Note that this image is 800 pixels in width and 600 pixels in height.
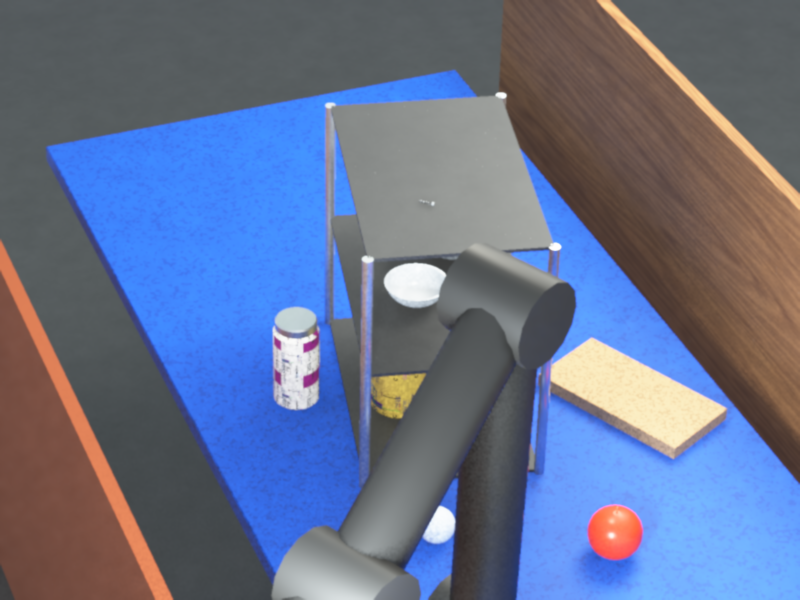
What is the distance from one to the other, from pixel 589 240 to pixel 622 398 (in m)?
0.439

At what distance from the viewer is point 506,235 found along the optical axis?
3180 mm

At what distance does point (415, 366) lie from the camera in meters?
3.256

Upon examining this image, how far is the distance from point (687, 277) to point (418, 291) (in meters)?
0.587

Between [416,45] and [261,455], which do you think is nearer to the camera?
[261,455]

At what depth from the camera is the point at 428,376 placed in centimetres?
257.9

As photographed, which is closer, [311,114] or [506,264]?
[506,264]

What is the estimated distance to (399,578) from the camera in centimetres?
243.7

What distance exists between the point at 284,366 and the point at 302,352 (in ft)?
0.123

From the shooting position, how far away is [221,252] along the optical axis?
149.99 inches

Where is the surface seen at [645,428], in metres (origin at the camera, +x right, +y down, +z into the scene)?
(0.350, 0.183, 3.435)

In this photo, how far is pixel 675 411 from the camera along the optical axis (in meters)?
3.468

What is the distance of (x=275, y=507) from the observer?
10.857 feet

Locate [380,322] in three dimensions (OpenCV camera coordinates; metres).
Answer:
(-0.027, 0.031, 3.336)

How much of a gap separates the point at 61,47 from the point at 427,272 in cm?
244.4

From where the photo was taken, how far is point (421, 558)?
3.230 metres

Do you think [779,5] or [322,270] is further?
[779,5]
